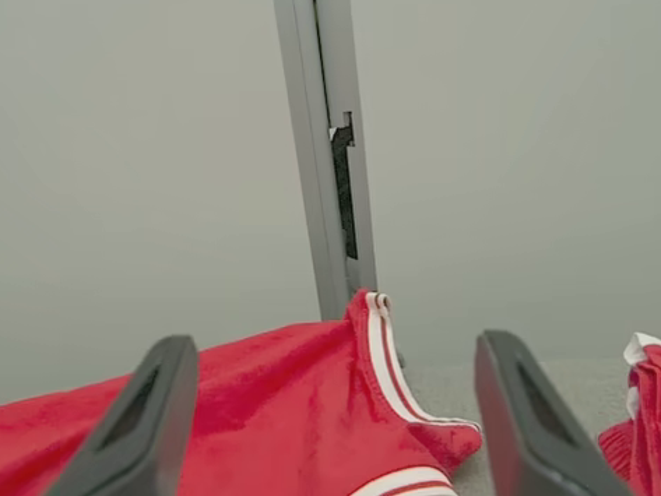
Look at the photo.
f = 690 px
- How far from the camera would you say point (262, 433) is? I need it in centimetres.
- Roughly 37.2 centimetres
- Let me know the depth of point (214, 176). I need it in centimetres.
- Roughly 70.7 centimetres
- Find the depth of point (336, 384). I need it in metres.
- Roughly 0.404 metres
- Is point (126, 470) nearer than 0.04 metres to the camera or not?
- No
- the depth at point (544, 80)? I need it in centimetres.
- Roughly 65.7 centimetres
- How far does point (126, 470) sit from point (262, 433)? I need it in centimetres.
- Roughly 30.4 centimetres
